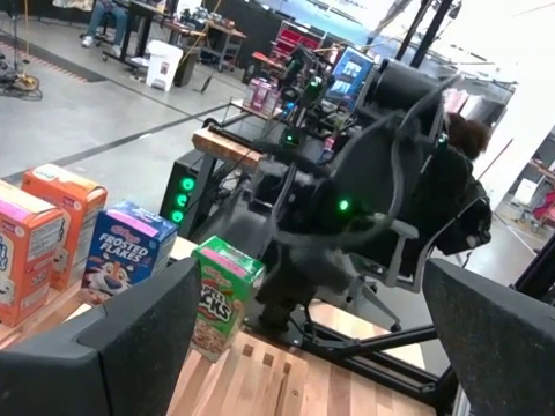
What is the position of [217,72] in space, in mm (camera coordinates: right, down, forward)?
(-861, -1969, 5447)

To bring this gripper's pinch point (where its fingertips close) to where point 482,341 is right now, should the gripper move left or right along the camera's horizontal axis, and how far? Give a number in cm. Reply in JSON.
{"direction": "right", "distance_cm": 3.3}

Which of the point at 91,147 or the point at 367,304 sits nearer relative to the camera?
the point at 367,304

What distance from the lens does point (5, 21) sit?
430.1cm

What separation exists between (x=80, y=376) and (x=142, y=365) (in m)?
0.020

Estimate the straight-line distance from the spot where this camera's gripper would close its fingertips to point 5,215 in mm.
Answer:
324

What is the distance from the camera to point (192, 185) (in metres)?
2.232

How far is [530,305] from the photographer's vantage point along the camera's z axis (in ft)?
0.243

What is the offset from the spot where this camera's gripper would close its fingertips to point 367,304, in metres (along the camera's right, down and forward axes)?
(0.568, 0.604, 2.293)

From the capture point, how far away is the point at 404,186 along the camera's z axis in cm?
30.8

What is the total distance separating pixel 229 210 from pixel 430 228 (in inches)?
54.79

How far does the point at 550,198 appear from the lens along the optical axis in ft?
15.170

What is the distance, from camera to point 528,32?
4.202m

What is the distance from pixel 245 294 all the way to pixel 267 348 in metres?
0.127

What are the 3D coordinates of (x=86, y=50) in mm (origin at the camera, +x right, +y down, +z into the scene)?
(-2644, -2182, 5193)

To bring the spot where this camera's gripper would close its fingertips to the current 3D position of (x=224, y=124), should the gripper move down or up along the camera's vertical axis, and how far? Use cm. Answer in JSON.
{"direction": "up", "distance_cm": 44.7}

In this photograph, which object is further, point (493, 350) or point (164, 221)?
point (164, 221)

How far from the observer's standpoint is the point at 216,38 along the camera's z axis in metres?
5.240

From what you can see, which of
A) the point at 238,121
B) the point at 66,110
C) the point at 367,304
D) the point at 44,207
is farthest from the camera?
the point at 66,110

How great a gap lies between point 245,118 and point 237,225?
2.732ft

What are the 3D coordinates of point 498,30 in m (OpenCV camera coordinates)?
(2.592, -2.078, 4.311)

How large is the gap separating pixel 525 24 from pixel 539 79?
634 millimetres

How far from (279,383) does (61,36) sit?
6.240 meters

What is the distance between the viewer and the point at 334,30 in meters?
4.766

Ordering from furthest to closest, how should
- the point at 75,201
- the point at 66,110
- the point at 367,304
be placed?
the point at 66,110, the point at 367,304, the point at 75,201

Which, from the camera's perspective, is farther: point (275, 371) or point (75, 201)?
point (275, 371)

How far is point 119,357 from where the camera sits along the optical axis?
63 mm
